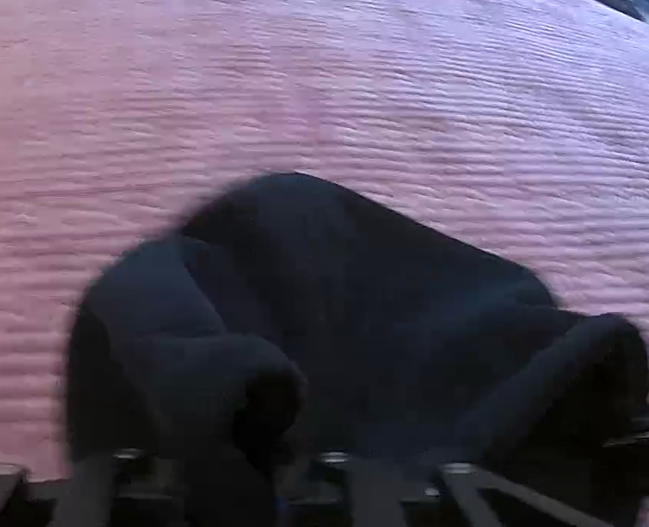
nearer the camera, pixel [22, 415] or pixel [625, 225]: pixel [22, 415]
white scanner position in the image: not found
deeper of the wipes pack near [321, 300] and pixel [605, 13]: not in frame
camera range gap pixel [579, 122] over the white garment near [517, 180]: no white garment in this image
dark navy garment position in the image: [355, 315]
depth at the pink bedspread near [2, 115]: 312 millimetres
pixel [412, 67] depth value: 453 millimetres
